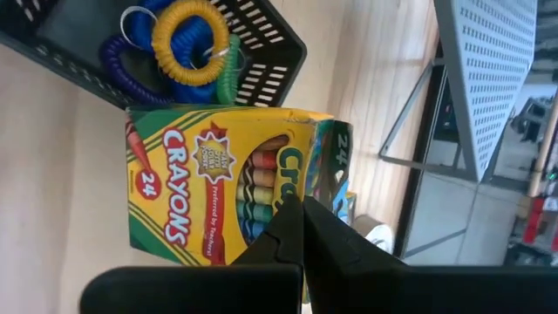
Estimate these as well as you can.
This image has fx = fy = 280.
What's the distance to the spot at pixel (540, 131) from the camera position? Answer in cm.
The spot at pixel (540, 131) sits about 244 centimetres away.
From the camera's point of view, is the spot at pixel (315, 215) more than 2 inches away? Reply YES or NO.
YES
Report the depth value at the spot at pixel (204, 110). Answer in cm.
11 centimetres, roughly.
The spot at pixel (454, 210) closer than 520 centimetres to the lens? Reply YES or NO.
YES
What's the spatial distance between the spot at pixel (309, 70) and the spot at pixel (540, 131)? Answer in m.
They're about 3.11 metres apart.
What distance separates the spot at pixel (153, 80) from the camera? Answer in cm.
Around 20 centimetres.
